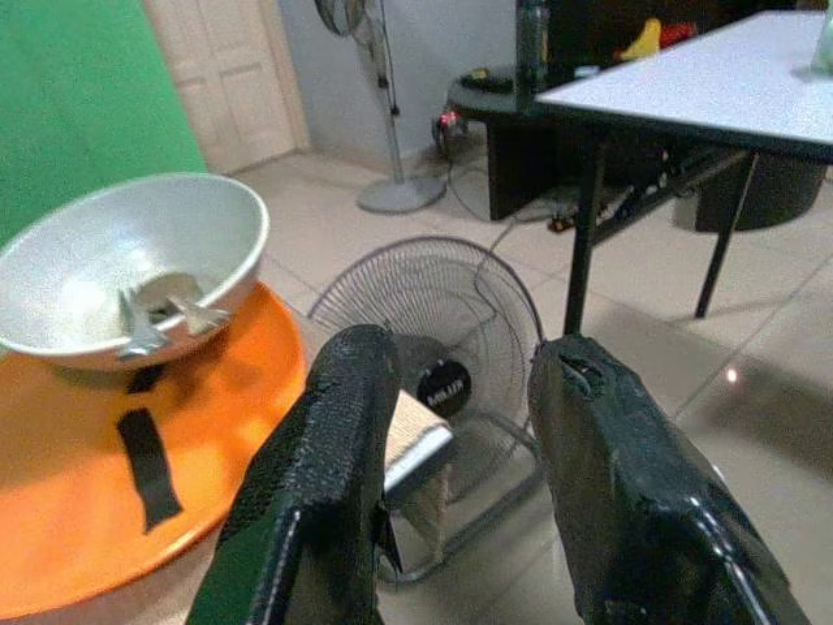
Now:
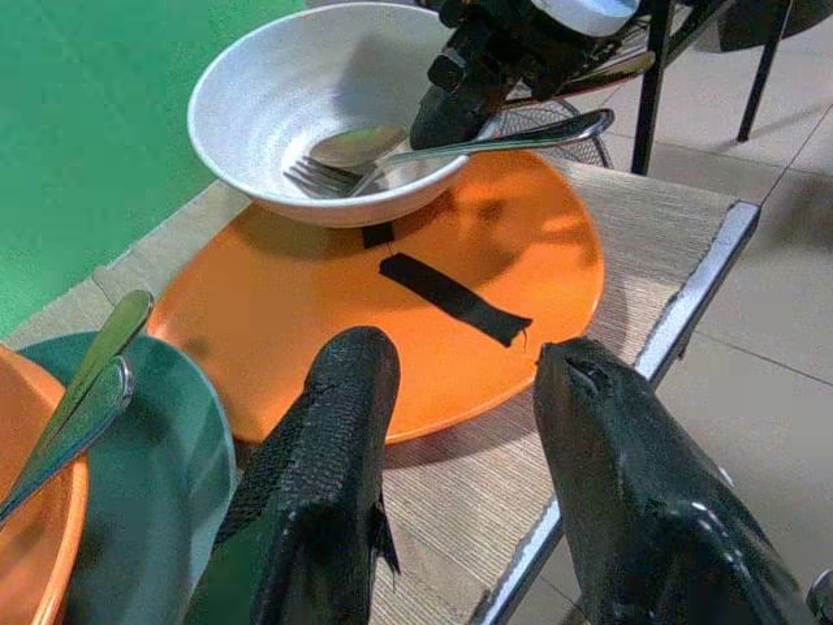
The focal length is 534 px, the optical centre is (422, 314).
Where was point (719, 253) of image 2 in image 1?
hidden
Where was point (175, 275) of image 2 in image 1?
out of view
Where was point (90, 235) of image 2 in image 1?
out of view
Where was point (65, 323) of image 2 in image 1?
out of view
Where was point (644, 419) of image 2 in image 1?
on the gripper
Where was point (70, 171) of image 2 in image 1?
out of view
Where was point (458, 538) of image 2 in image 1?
out of view
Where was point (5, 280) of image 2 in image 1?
out of view
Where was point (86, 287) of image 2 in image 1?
out of view
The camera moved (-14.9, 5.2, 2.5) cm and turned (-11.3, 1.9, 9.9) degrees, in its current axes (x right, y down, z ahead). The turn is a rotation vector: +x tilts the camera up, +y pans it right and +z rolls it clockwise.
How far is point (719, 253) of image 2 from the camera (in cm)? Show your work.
Same point in image 1: hidden, so can't triangulate
Depth by eye ~ 23.7 cm
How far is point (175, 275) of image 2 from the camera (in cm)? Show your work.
Same point in image 1: out of view, so can't triangulate
Depth by eye ~ 32.4 cm
